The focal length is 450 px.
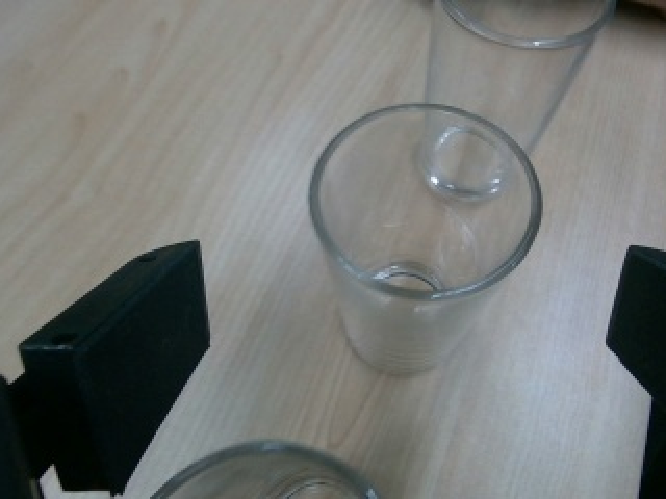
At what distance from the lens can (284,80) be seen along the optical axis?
29.4cm

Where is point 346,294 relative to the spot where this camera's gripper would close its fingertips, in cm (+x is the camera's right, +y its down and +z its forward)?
(-1.4, 0.6, 2.3)

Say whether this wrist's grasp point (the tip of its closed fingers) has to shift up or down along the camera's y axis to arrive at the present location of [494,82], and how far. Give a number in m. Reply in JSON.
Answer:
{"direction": "up", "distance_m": 0.070}

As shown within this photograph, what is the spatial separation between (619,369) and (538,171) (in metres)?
0.112

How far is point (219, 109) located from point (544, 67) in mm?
200

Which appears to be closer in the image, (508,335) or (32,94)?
(508,335)

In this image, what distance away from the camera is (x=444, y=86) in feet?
0.610

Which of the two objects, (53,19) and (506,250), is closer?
(506,250)

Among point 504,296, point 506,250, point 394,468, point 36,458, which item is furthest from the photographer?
point 504,296

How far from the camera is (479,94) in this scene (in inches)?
6.79

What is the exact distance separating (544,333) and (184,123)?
23.8cm

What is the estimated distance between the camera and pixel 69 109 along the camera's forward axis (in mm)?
298

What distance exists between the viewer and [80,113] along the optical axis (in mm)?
296

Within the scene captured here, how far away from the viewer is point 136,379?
7.3 centimetres

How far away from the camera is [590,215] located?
0.766ft

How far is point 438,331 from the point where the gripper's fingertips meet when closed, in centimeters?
3.9

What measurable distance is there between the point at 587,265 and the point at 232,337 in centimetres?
18.3

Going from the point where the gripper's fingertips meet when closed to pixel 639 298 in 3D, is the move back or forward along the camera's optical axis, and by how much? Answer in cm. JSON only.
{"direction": "back", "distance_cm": 3.1}

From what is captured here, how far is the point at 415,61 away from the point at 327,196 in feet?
0.655

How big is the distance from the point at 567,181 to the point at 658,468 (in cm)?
14.6

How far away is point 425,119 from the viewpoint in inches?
5.39

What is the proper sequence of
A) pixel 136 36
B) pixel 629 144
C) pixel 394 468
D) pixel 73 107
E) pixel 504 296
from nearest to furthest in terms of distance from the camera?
1. pixel 394 468
2. pixel 504 296
3. pixel 629 144
4. pixel 73 107
5. pixel 136 36

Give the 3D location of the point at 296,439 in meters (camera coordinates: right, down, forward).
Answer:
(-0.016, 0.084, 0.202)

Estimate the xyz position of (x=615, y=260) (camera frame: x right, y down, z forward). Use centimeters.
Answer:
(14.5, 0.6, 22.2)

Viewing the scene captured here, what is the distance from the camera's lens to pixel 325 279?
0.232 m

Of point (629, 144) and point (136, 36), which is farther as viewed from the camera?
point (136, 36)

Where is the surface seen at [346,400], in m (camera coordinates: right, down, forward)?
(0.006, 0.069, 0.206)
